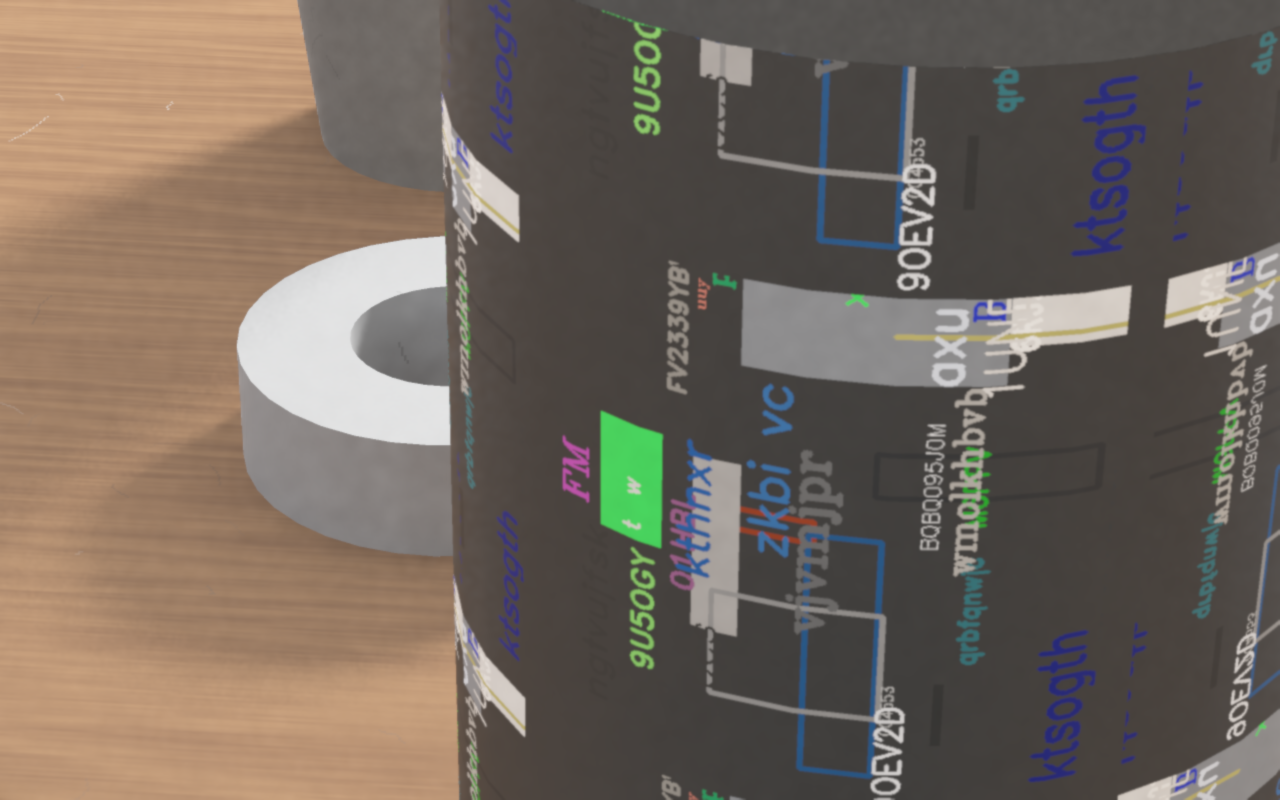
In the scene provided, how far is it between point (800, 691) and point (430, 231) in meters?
0.294

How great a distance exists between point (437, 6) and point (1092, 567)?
0.989 ft

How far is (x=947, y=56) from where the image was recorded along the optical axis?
0.259 meters

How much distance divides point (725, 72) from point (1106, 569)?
57mm

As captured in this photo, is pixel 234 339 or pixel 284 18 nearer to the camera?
pixel 234 339

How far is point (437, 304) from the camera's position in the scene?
1.700 feet

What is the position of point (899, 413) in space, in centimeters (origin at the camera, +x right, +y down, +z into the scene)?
(2.2, 0.1, 27.5)

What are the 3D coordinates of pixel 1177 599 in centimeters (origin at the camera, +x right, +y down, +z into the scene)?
(4.8, 1.8, 29.1)

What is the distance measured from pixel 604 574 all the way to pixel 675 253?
3.5cm

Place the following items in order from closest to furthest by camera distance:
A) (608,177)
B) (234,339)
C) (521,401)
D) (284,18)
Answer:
(608,177) < (521,401) < (234,339) < (284,18)

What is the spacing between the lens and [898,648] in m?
0.287

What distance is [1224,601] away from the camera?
296mm

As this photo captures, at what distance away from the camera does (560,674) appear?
306 millimetres

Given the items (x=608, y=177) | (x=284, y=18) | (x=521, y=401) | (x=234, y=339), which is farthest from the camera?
(x=284, y=18)

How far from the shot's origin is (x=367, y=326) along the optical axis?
0.511 metres

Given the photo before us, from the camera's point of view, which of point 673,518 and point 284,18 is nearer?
point 673,518

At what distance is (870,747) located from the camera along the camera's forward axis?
292 mm

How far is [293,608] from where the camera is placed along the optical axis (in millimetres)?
472

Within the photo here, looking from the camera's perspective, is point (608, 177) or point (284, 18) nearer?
point (608, 177)

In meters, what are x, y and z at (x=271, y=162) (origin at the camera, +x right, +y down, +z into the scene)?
(-0.067, -0.043, 0.599)

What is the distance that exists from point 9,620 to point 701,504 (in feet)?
0.682

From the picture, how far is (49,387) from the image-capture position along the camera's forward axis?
20.73 inches

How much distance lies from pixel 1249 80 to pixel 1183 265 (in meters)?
0.016
